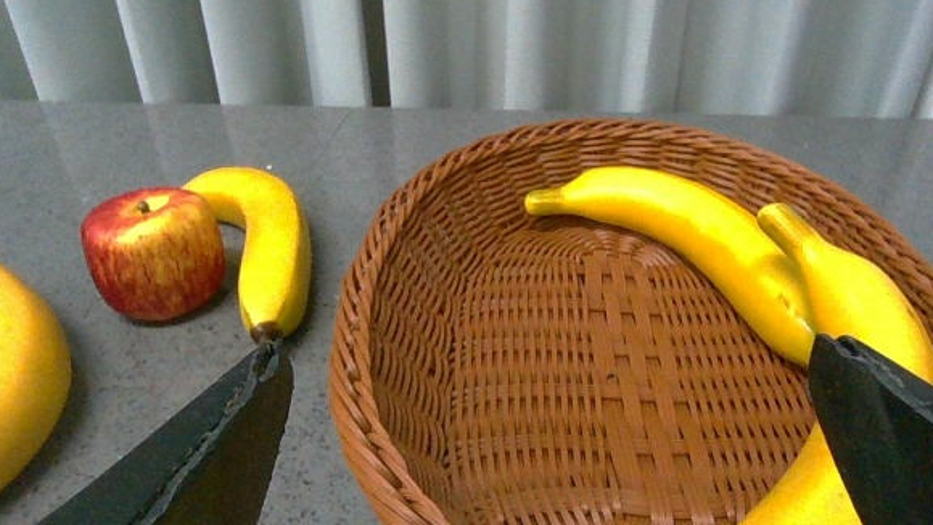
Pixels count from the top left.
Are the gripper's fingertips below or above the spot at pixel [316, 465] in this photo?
above

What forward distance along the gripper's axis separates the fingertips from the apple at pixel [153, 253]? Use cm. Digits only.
19.8

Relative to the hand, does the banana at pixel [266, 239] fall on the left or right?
left

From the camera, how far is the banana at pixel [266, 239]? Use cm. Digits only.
36.2

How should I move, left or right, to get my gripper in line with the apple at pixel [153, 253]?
left

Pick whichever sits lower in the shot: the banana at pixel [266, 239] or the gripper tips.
the gripper tips

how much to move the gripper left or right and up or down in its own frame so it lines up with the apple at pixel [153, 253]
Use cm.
17.7 to the left, 11.5 down

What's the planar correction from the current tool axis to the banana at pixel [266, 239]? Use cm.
12.9 to the left, 12.6 down

